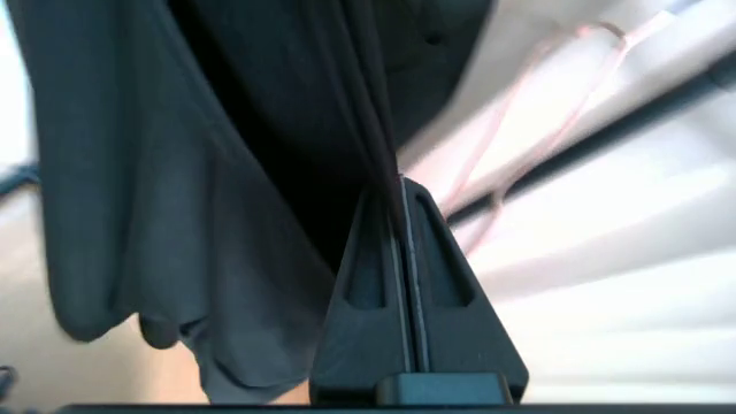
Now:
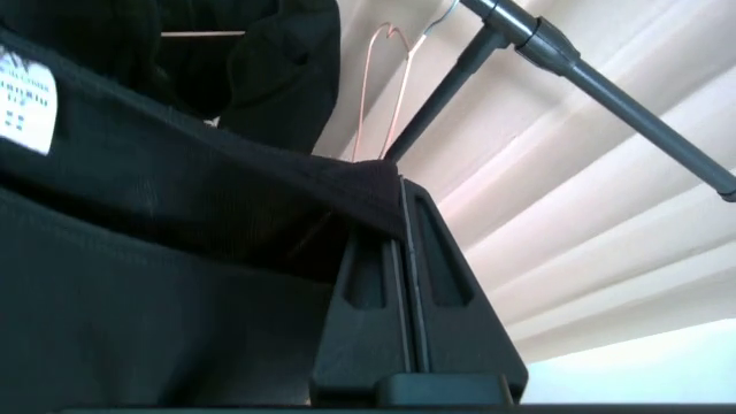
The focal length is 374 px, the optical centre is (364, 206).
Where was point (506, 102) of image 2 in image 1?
[655, 129]
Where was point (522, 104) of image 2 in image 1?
[677, 135]
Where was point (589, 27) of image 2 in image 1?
out of view
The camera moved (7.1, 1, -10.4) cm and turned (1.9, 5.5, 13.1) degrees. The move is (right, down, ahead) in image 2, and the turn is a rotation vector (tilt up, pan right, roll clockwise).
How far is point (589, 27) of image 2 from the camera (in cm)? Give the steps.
In image 1: out of view, so can't triangulate
Depth by eye ≈ 53.1 cm
